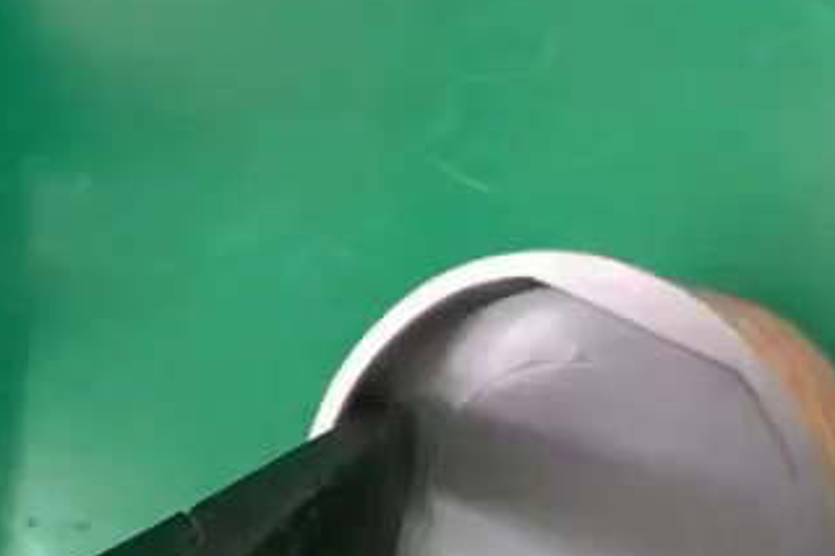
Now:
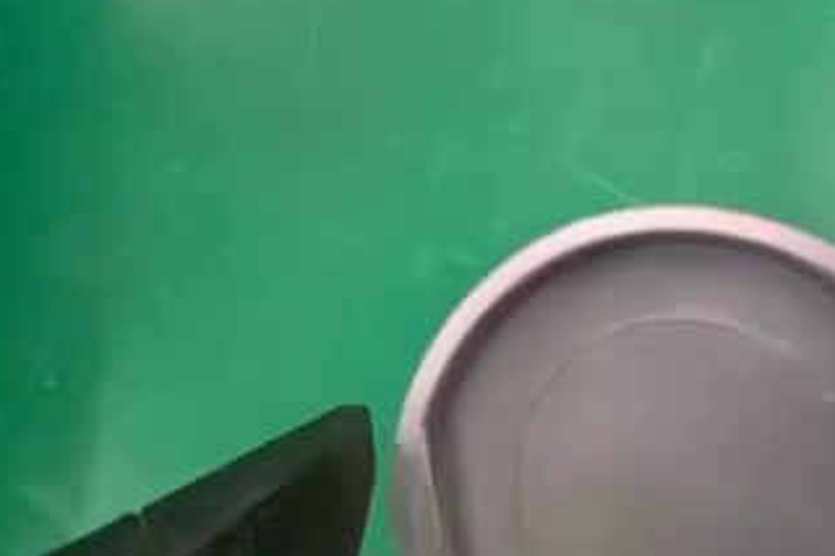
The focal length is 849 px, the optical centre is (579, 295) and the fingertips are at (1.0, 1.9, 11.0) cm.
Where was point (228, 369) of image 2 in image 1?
[136, 369]
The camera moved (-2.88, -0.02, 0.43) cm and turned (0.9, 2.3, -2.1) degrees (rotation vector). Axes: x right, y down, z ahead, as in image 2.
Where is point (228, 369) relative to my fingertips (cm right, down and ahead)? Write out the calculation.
Match in image 1: (136, 369)
Lens distortion: small
With the camera's turn undone = (136, 369) rotated by (-0.9, -2.3, 2.1) degrees = (88, 367)
Shift in x = 88 - 228 = -140 px
Pixels from centre = 88 - 579 = -491 px
Depth = (focal length · move right - pixels from centre · move ahead) / shift = (849 · (-2.88) - (-491) · 0.43) / (-140) = (-2445.12 - (-211.13)) / (-140) = -2233.99 / (-140) = 16.0 cm
Right of the camera = (x - centre x) · depth / focal length = (228 - 579) · 16.0 / 849 = -6.6 cm
Down from the camera = (y - centre y) · depth / focal length = (369 - 295) · 16.0 / 849 = 1.4 cm
From the fingertips = (right, down, depth) - fingertips = (-6.6, 1.4, 16.0) - (1.0, 1.9, 11.0) = (-7.6, -0.5, 5.0) cm
Between the fingers? no
